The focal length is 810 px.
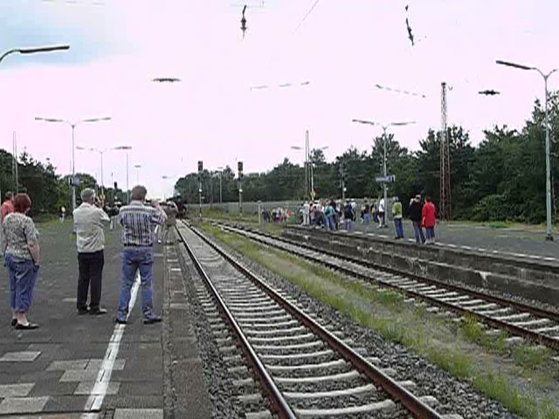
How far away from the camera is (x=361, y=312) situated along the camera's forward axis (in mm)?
13781

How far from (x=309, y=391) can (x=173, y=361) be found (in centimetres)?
162

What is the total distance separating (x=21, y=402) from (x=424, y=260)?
16994 mm

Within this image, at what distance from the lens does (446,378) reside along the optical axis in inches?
352

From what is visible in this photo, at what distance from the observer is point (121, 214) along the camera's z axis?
1162 centimetres

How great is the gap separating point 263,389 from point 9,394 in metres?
2.41

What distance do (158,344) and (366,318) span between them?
427cm

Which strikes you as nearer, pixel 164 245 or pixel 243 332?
pixel 243 332

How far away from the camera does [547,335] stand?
11.7 metres

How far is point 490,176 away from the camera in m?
77.5

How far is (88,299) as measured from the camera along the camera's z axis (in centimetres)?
1385

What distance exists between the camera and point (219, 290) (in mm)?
18391

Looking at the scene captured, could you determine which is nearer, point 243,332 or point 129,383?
point 129,383

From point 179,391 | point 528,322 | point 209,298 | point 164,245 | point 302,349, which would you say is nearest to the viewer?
point 179,391

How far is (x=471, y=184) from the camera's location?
3088 inches

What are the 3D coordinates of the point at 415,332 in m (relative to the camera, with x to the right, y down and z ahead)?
(2.05, 1.86, 12.28)

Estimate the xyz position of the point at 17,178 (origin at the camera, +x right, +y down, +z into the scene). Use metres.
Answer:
(-24.80, -2.92, 77.12)

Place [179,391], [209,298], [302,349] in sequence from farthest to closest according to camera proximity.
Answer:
[209,298] → [302,349] → [179,391]

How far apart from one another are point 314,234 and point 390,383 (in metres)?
35.0

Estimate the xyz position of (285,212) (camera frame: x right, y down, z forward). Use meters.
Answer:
(0.56, 0.29, 79.06)

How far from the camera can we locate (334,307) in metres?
15.0

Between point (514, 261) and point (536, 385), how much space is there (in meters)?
11.5

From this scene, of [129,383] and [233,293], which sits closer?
[129,383]
